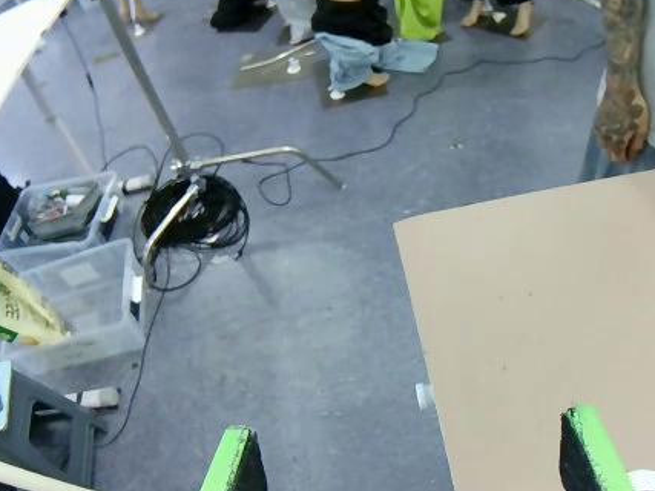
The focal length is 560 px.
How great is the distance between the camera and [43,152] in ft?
8.92

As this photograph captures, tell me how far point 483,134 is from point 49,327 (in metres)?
1.70

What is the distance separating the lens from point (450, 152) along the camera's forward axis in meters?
1.98

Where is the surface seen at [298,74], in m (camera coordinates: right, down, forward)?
(-0.144, -0.789, 2.493)

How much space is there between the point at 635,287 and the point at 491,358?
18.6 cm

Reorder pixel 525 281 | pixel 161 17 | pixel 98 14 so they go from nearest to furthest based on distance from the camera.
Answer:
pixel 525 281, pixel 161 17, pixel 98 14

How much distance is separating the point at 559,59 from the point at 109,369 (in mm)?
2188

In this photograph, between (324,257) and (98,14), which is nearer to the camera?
(324,257)

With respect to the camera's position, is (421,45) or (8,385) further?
(421,45)

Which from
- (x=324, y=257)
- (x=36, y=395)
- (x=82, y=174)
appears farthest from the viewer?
(x=82, y=174)

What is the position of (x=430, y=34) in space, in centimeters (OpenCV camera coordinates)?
(44.9, -96.6, 238.3)

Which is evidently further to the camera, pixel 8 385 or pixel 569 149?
pixel 569 149

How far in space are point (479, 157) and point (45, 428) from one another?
1781mm

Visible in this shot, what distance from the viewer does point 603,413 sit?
18.55 inches

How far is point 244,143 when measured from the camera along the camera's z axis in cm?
226.9

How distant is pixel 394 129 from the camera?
2117mm

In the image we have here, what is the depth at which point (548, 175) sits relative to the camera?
182.1 cm

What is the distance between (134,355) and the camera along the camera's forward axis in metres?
1.74

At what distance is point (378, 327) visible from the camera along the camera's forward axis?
1602 mm

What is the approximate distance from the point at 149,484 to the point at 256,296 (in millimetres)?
673

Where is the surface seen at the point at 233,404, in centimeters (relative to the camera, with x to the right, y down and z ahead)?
(-27.6, 45.4, 154.9)

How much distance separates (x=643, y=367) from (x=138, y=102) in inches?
106.57

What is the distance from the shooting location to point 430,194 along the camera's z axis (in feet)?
6.14
